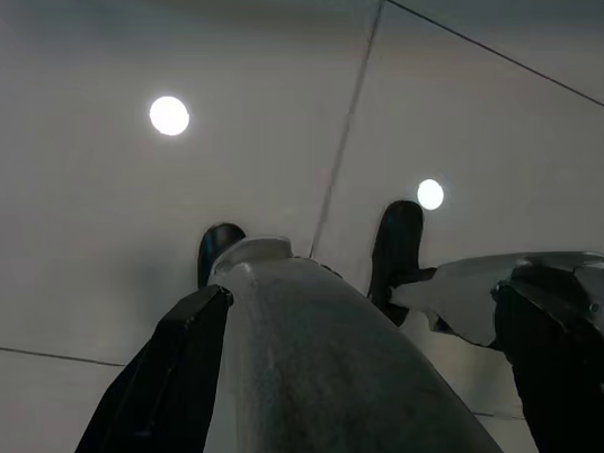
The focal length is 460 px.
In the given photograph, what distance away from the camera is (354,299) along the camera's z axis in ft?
0.577

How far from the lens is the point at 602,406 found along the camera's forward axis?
72mm

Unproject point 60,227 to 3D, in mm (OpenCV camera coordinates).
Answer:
(-276, 1, 531)

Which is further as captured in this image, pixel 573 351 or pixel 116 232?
pixel 116 232

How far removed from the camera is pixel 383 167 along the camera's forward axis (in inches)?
25.30

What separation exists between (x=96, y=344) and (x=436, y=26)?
0.621 m

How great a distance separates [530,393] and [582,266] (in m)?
0.275

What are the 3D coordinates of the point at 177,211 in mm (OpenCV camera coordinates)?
(-152, -18, 565)

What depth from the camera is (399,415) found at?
0.111 meters

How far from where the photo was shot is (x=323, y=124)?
61.0 cm

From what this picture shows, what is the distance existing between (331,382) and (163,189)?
1.571 ft

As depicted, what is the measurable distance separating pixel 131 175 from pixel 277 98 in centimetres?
20.3

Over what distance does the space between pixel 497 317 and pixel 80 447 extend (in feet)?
0.309

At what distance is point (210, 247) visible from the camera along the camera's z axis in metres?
0.554

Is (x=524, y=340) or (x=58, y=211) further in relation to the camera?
(x=58, y=211)

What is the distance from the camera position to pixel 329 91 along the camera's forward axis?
608 mm

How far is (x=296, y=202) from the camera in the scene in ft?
1.979

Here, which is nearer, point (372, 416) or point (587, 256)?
point (372, 416)

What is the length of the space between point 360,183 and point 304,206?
0.285 ft

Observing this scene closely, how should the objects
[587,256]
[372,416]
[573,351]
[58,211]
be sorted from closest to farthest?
[573,351] < [372,416] < [587,256] < [58,211]

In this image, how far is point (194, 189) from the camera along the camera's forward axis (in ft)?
1.866

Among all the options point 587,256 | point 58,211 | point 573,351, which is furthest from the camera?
point 58,211

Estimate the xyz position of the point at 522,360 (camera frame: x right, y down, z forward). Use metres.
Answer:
(0.049, 0.030, 0.099)
